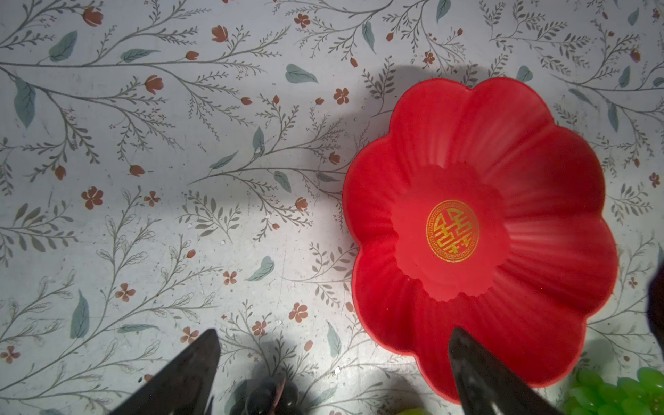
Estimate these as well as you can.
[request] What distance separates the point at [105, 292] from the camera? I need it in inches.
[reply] Close to 7.6 inches.
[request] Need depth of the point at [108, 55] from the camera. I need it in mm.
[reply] Around 207 millimetres.
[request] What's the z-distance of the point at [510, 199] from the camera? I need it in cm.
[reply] Estimated at 25.0 centimetres.
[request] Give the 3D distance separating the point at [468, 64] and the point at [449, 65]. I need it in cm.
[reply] I get 2.4 centimetres.
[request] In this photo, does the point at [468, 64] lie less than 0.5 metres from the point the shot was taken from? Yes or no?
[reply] yes
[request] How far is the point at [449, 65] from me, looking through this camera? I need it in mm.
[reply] About 258 millimetres from the camera.
